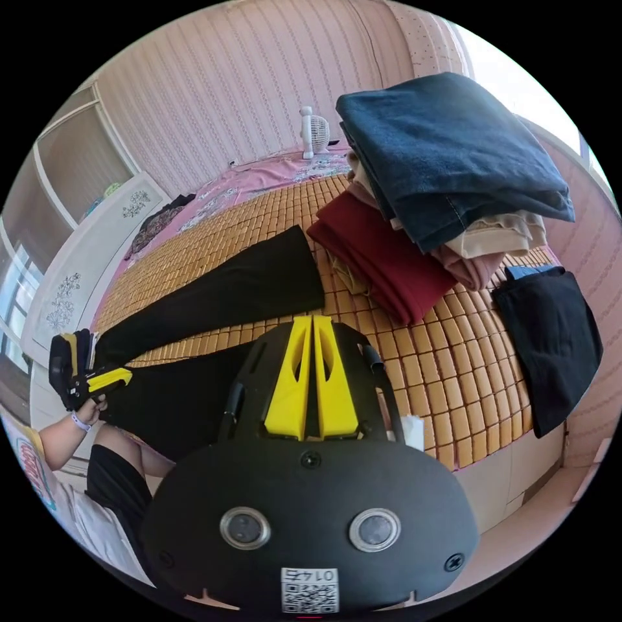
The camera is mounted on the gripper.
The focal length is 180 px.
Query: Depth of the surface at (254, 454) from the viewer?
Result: Close to 45 mm.
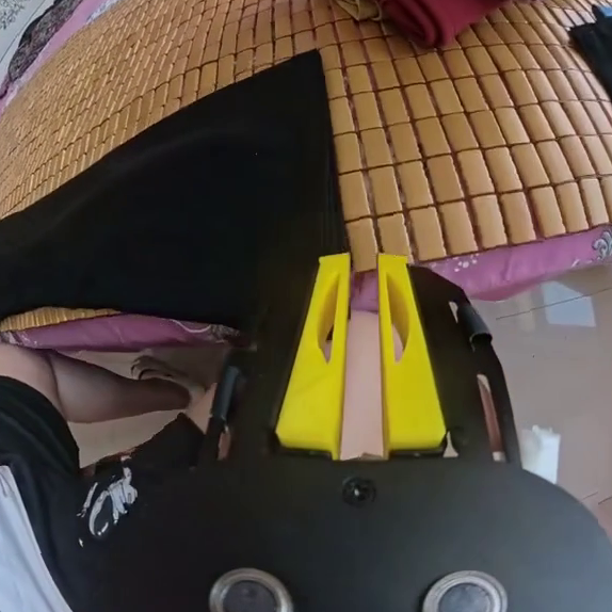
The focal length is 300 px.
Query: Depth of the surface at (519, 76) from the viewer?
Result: Close to 194 mm.
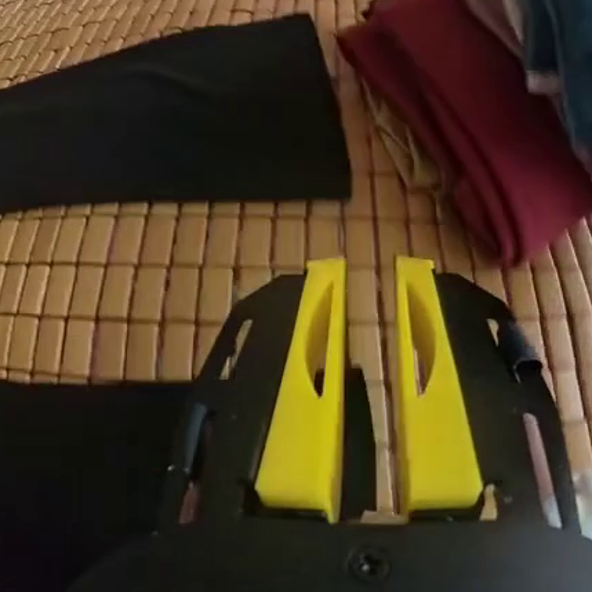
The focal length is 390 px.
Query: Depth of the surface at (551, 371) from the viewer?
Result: Close to 265 mm.
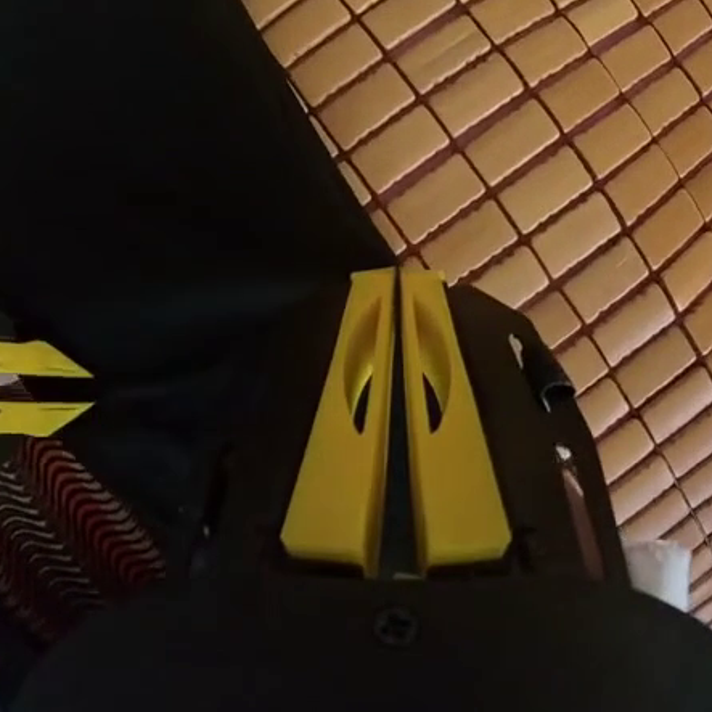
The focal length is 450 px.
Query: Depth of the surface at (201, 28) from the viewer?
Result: Close to 223 mm.
